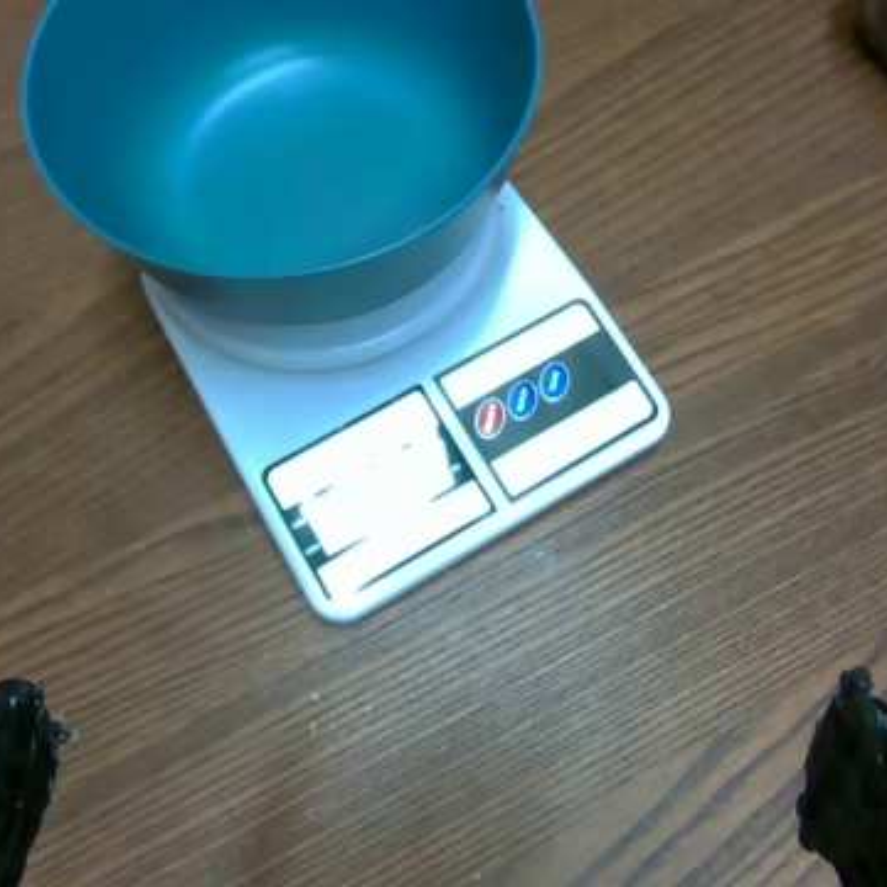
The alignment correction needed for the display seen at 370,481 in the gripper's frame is 26 mm to the left and 67 mm down.
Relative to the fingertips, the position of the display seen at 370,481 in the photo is higher.
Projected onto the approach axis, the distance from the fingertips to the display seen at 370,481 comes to 184 mm.
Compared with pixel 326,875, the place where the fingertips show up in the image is higher.
